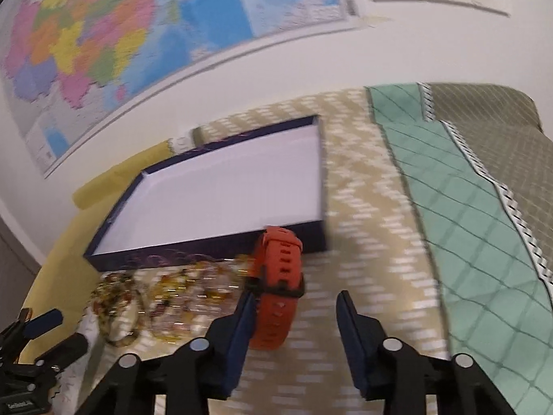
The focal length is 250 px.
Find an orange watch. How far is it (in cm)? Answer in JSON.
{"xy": [275, 279], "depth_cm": 11.3}
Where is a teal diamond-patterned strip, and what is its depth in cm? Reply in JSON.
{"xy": [497, 304], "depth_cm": 11.1}
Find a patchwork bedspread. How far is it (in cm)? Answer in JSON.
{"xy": [468, 235], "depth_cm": 15.1}
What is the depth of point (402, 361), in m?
0.07
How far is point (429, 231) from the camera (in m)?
0.17
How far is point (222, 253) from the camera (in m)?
0.19
